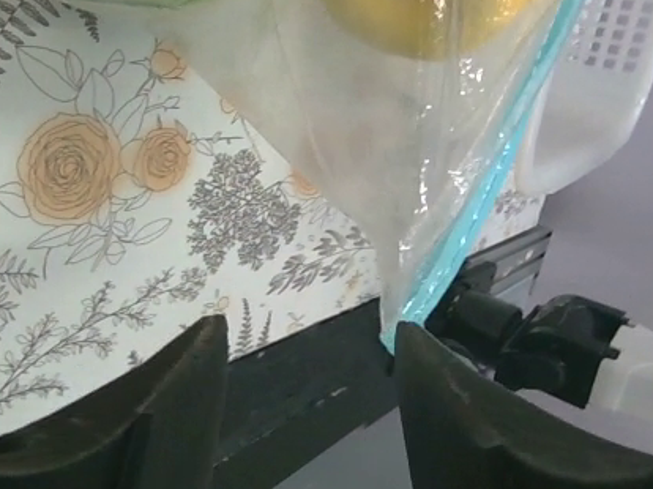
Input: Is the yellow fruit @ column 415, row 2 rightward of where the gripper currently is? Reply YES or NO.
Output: YES
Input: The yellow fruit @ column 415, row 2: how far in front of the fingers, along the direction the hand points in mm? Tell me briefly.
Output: Roughly 40 mm.
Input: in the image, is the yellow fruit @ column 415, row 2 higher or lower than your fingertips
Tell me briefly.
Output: In the image, the yellow fruit @ column 415, row 2 appears higher than the fingertips.
